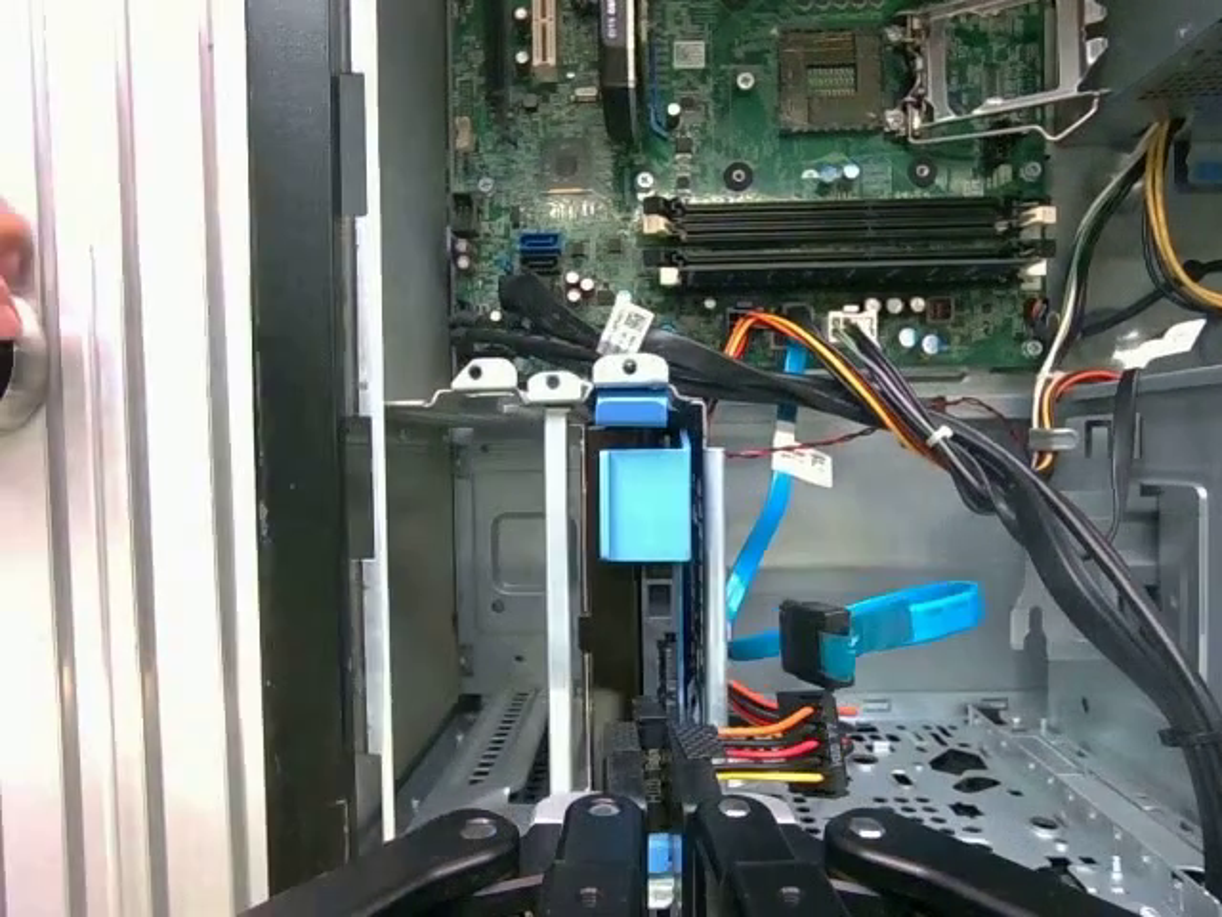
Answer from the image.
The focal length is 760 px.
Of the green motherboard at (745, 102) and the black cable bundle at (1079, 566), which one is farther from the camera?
the green motherboard
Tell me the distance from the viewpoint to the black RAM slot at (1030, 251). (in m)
0.293 meters
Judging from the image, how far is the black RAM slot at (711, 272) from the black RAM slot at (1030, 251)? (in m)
0.125 meters
